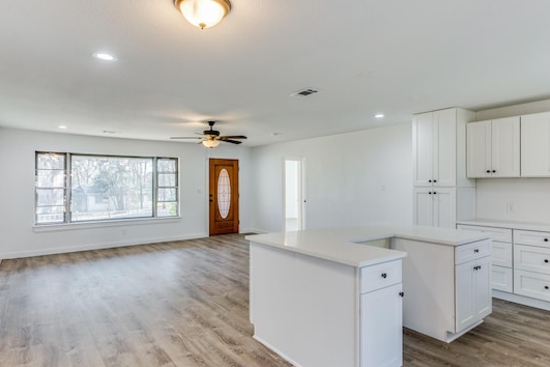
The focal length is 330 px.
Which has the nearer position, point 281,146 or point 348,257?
point 348,257

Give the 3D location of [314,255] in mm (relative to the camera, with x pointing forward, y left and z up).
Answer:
(2336, -273, -500)

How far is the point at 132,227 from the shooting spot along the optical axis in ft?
24.7

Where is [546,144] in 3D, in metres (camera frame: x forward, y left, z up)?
(3.90, -3.15, 0.45)

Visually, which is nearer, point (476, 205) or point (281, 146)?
point (476, 205)

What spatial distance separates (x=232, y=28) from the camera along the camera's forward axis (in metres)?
2.15

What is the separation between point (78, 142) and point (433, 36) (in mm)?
6875

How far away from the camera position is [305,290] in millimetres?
2484

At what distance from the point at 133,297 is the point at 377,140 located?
15.6 feet

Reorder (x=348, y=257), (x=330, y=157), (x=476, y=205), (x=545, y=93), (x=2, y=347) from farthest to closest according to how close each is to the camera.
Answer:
(x=330, y=157) > (x=476, y=205) > (x=545, y=93) > (x=2, y=347) > (x=348, y=257)

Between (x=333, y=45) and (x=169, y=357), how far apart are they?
2770 mm

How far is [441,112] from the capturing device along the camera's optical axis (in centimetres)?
459

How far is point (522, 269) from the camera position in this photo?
3855mm

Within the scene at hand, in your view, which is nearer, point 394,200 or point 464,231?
point 464,231

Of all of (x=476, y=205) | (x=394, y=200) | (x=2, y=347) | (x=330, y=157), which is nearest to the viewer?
(x=2, y=347)

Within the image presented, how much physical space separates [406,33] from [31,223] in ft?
23.6

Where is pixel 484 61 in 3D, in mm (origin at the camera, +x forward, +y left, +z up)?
(2790, -1752, 1022)

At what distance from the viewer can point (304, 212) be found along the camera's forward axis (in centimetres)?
796

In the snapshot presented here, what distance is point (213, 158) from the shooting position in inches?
342

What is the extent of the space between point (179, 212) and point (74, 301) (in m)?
4.24

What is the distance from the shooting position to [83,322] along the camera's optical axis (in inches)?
133

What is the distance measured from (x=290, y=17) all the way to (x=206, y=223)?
23.4ft

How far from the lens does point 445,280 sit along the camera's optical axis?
9.48ft
